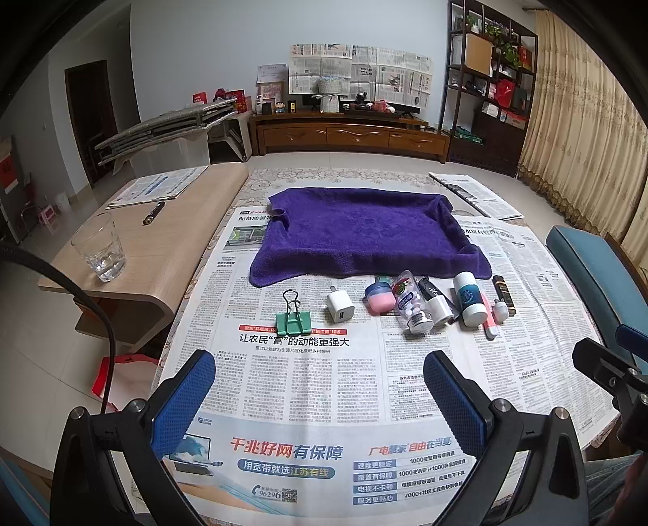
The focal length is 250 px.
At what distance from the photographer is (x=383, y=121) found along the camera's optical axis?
184.2cm

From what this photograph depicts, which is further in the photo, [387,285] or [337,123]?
[337,123]

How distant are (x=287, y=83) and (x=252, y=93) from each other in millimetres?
371

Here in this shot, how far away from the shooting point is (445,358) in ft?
0.311

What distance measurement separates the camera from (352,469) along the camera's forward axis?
0.186 meters

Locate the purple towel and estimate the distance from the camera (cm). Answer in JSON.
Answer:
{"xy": [364, 234], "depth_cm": 42.7}

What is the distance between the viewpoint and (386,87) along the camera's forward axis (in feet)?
5.410

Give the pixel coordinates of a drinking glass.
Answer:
[99, 253]

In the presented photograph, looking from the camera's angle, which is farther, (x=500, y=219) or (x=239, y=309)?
(x=500, y=219)

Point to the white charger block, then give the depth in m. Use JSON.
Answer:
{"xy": [340, 310], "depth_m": 0.291}

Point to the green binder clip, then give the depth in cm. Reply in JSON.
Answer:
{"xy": [293, 320], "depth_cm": 29.2}

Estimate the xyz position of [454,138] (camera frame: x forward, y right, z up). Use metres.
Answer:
(1.869, 1.307, 1.386)

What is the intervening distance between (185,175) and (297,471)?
0.693m

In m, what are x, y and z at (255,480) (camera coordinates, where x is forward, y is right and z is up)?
(0.175, -0.061, -0.190)

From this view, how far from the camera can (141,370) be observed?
1.374 feet

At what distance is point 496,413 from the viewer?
0.058 m

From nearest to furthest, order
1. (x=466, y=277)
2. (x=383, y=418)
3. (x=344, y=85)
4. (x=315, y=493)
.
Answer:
(x=315, y=493), (x=383, y=418), (x=466, y=277), (x=344, y=85)

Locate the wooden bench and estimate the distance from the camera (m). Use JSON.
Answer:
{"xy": [162, 258], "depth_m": 0.332}

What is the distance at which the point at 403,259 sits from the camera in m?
0.344

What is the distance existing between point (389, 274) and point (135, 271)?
1.279 ft

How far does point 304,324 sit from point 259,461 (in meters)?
0.167

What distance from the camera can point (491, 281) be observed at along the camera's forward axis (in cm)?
35.6
